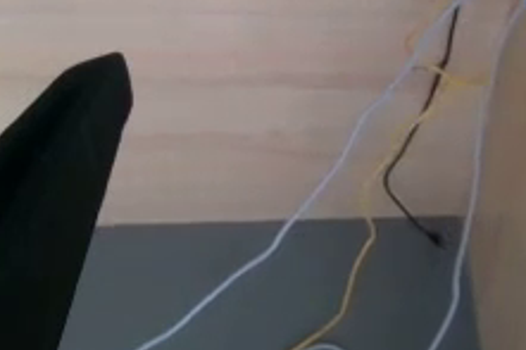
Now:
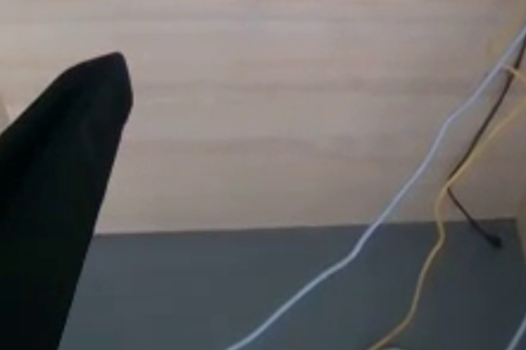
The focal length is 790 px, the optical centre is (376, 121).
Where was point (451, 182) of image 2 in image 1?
[385, 177]
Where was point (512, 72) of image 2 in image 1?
[435, 68]
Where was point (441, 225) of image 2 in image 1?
[371, 221]
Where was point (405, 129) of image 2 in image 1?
[337, 124]
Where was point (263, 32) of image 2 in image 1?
[184, 25]
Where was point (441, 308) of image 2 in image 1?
[375, 304]
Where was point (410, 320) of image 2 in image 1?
[343, 315]
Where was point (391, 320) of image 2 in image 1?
[324, 315]
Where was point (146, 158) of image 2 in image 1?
hidden
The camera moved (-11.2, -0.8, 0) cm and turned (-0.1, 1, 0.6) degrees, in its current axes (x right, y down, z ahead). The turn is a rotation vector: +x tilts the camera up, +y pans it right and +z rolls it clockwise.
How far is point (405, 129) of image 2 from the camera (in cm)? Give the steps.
Same point in image 1: (337, 124)
Lens distortion: small
Corrected for the turn = (337, 124) rotated by (0.1, -1, -0.6) degrees = (323, 123)
Parallax in x = 323 - 405 = -82 px
Pixels from centre = 323 - 376 = -53 px
Depth = (focal length · move right - pixels from centre · move ahead) / parallax = (790 · (-11.2) - (-53) · 0) / (-82) = (-8848 - 0) / (-82) = -8848 / (-82) = 107.9 cm
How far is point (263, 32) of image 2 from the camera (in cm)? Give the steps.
Same point in image 1: (184, 25)
Lens distortion: small
Corrected for the turn = (184, 25) rotated by (0.1, -1, -0.6) degrees = (168, 25)
Parallax in x = 168 - 263 = -95 px
Pixels from centre = 168 - 376 = -208 px
Depth = (focal length · move right - pixels from centre · move ahead) / parallax = (790 · (-11.2) - (-208) · 0) / (-95) = (-8848 - 0) / (-95) = -8848 / (-95) = 93.1 cm
